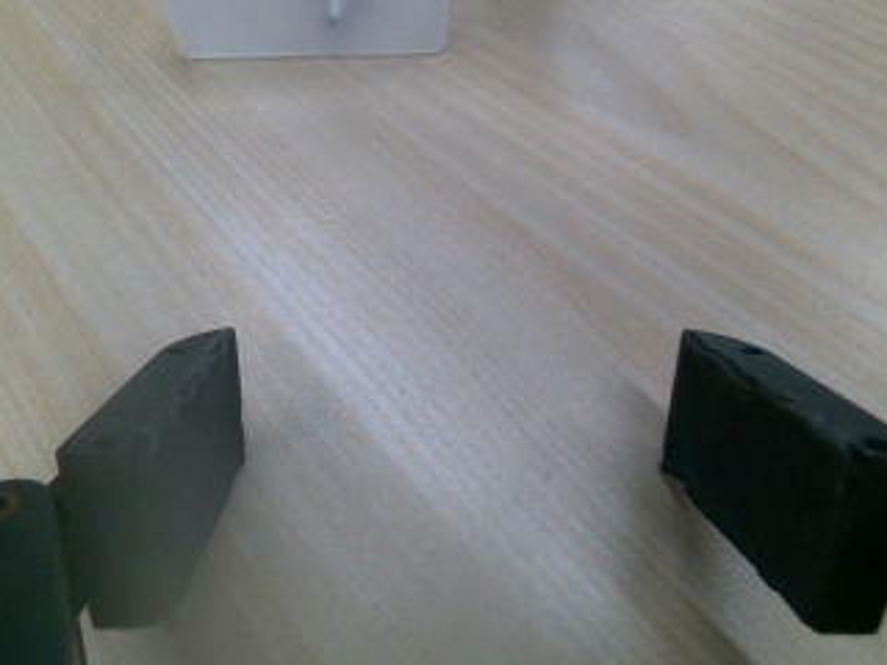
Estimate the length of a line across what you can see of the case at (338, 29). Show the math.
Physical size ~ 6.9 cm
Edge pixels: (173, 29), (447, 29)
Apparent size = 447 - 173 = 274 px
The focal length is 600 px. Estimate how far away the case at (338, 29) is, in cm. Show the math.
Distance = focal length * physical size / apparent size = 600 * 6.9 / 274 = 15.1 cm
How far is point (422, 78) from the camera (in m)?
0.154
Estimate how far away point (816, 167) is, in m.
0.138
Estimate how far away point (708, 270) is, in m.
0.124
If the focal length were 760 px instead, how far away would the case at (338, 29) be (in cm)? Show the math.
Distance = focal length * physical size / apparent size = 760 * 6.9 / 274 = 19.1 cm
